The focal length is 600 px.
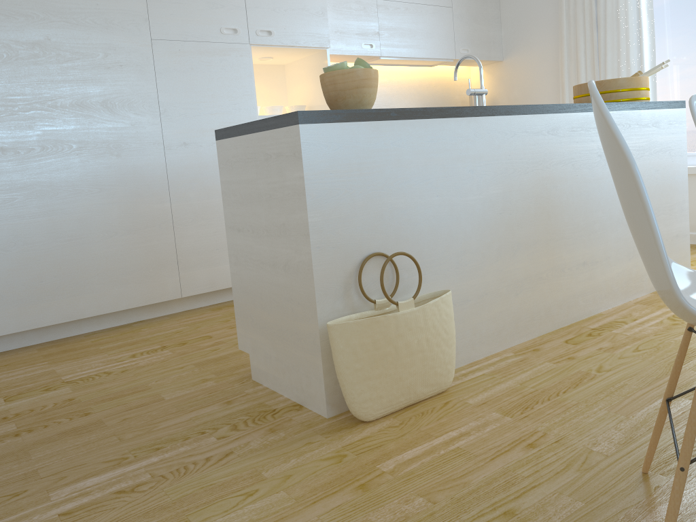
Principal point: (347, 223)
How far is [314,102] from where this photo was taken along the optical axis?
421 centimetres

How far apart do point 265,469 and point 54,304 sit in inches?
76.9

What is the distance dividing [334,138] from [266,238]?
436 mm

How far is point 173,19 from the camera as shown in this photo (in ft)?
11.1

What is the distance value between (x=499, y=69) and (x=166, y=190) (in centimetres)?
331

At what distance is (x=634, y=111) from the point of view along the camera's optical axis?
9.44 ft

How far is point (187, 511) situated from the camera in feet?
4.67

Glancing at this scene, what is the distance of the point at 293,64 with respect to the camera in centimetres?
435

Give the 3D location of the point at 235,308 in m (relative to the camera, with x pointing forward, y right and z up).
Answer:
(2.32, -0.43, -0.33)

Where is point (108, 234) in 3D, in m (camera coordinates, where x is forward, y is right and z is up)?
(3.20, -1.27, -0.06)

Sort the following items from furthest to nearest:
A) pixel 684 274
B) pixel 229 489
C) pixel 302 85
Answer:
pixel 302 85 > pixel 229 489 > pixel 684 274

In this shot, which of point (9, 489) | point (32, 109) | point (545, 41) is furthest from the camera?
point (545, 41)

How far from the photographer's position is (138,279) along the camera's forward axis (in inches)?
130

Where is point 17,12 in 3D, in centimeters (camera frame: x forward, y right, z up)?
(292, -160, 102)

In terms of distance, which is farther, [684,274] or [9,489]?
[9,489]

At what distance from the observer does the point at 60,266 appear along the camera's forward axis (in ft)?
10.1

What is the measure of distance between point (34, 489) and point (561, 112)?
2.30 metres

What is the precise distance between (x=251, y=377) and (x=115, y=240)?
1361mm

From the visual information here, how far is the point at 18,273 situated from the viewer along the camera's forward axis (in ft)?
9.69

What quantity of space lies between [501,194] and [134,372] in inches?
65.3

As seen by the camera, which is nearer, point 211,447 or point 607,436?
point 607,436

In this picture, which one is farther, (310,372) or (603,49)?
(603,49)

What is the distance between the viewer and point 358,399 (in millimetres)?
1782
